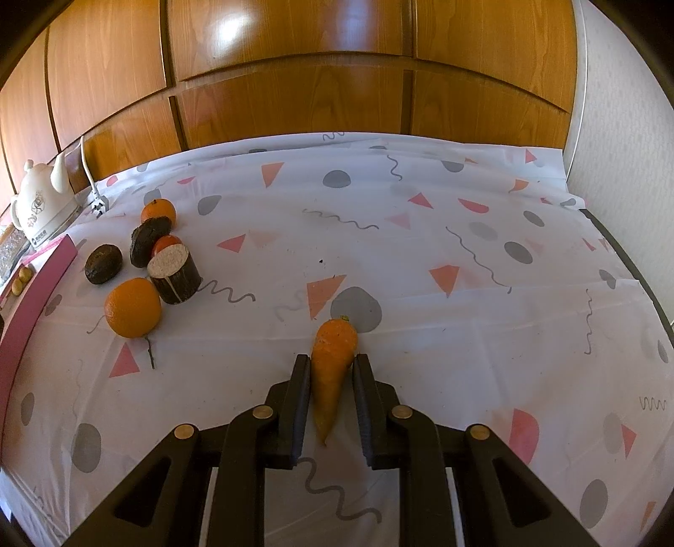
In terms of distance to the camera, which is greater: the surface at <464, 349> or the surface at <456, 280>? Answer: surface at <456, 280>
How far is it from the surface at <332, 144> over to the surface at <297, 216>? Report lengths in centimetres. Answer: 20.4
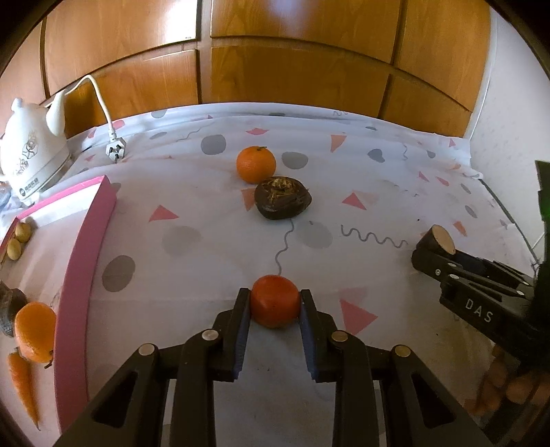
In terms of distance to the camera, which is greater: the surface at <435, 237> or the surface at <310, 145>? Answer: surface at <310, 145>
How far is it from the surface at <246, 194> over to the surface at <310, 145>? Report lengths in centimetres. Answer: 12.3
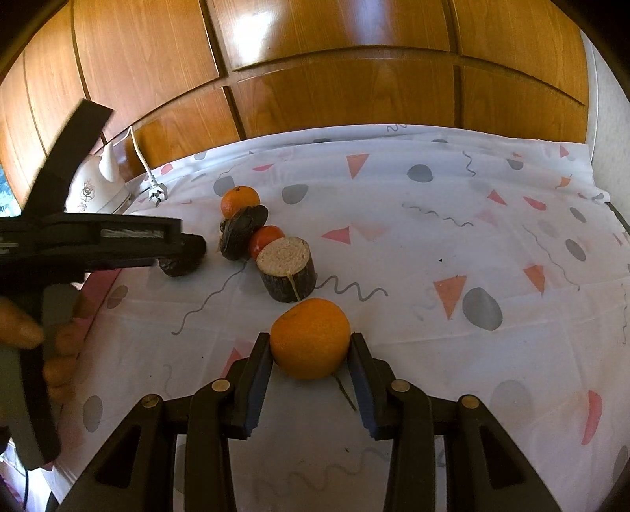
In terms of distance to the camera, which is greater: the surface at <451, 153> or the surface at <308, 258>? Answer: surface at <451, 153>
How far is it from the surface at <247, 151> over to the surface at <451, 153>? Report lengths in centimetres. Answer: 32.1
